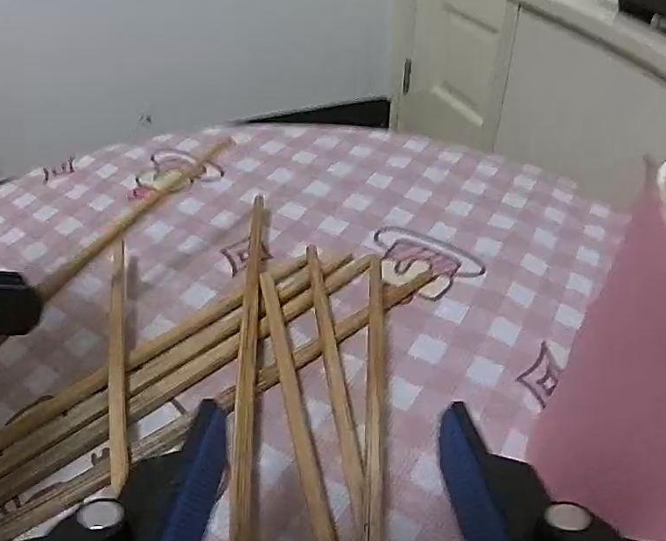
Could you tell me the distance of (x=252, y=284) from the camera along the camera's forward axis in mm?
219

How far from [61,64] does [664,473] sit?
1535 millimetres

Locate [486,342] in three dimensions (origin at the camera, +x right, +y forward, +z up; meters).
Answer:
(0.061, 0.208, -0.028)

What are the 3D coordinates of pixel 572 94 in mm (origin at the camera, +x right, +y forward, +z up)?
(218, 442, 160)

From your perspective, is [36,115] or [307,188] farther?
[36,115]

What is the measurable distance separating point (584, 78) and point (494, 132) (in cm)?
15.4

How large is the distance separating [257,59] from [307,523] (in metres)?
1.52

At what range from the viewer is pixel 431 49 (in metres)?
1.46

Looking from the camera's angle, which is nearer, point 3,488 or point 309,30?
point 3,488

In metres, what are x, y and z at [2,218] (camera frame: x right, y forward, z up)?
(-0.187, 0.265, 0.030)

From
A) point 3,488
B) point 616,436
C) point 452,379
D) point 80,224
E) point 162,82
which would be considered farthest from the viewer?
point 162,82

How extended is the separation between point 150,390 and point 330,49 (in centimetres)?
154.5

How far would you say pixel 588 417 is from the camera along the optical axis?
124 mm

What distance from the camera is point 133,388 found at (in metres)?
0.18

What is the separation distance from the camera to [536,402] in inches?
7.37

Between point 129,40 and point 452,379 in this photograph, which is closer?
point 452,379

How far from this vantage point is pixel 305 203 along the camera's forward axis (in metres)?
0.28

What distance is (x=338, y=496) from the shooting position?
160 millimetres

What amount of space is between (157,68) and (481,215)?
1.36 m

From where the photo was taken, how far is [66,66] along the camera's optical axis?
49.93 inches

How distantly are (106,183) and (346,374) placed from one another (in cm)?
18.6

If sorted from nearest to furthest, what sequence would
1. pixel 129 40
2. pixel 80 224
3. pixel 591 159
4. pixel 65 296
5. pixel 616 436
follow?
pixel 616 436, pixel 65 296, pixel 80 224, pixel 591 159, pixel 129 40

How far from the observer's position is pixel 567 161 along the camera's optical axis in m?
0.47
